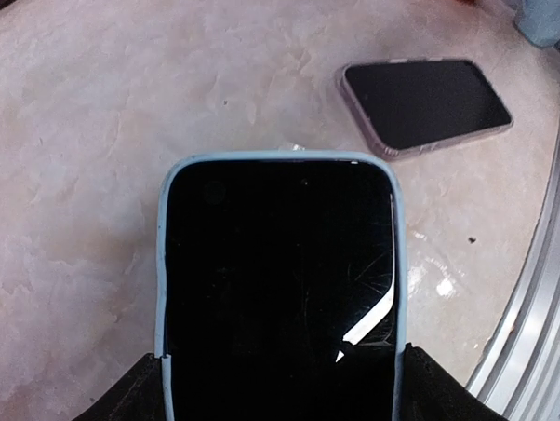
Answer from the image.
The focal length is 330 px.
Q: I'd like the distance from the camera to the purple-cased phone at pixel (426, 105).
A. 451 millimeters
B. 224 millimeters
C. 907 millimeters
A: B.
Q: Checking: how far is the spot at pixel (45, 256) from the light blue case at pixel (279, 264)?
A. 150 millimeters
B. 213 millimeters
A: A.
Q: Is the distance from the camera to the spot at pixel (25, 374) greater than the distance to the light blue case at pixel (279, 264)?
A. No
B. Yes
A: B.
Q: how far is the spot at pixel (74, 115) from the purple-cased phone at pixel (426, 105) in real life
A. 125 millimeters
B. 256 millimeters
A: B.
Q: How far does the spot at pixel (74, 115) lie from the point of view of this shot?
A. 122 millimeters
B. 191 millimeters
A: B.
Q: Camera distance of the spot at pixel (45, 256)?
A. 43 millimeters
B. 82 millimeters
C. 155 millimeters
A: C.
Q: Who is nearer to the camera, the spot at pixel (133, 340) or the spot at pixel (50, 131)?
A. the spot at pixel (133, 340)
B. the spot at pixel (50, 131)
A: A.
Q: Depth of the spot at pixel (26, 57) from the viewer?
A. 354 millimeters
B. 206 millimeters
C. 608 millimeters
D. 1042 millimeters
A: B.
